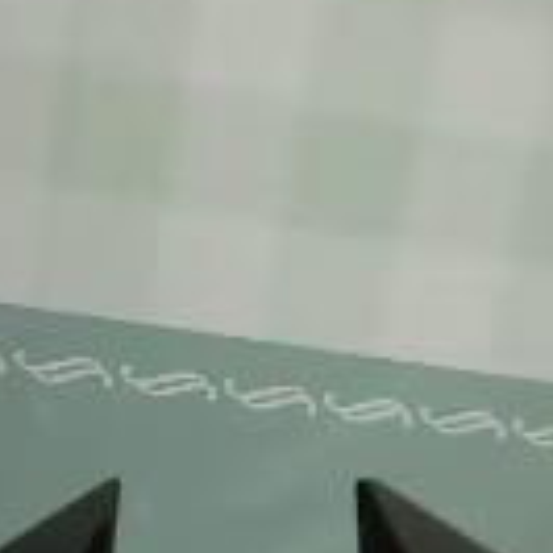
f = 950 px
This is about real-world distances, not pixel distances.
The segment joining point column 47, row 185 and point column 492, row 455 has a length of 0.186 metres.
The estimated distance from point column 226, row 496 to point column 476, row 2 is 0.191 metres.
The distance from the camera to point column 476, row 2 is 0.328 metres.
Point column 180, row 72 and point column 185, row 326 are 0.085 metres apart.
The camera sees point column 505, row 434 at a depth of 0.352 metres.
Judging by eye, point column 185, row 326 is 0.327 metres from the camera.
